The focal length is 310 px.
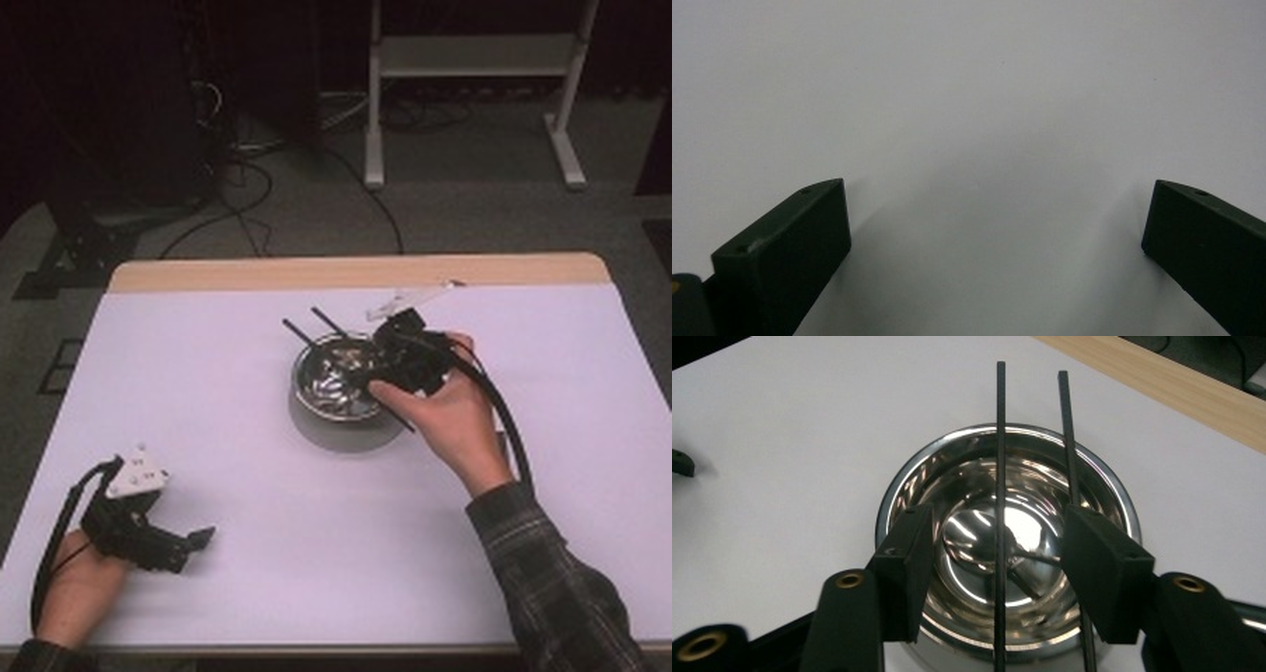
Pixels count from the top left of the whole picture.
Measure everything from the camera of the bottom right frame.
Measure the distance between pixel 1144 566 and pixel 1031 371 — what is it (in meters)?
0.269

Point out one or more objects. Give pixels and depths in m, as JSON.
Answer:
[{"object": "bowl", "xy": [904, 476], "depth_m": 0.178}]

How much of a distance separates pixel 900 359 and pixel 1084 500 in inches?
9.42

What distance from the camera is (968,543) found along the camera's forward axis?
195 millimetres

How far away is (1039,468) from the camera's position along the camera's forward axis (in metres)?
0.199

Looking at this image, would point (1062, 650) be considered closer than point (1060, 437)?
Yes

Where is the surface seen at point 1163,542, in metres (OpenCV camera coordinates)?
(0.132, 0.026, 0.205)

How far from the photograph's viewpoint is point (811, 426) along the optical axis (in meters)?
0.269

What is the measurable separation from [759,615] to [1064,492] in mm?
209

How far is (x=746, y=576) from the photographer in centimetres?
20.3

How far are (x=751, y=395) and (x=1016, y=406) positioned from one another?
0.254 meters

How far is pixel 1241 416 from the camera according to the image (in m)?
0.288

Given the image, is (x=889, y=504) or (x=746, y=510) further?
(x=746, y=510)

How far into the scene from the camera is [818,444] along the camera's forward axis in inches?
10.14

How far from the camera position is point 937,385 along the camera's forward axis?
0.947 ft

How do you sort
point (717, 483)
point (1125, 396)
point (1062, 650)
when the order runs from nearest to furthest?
point (1062, 650), point (717, 483), point (1125, 396)

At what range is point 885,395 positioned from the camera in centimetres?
28.4

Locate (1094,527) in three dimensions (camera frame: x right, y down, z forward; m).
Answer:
(0.035, 0.006, 0.084)
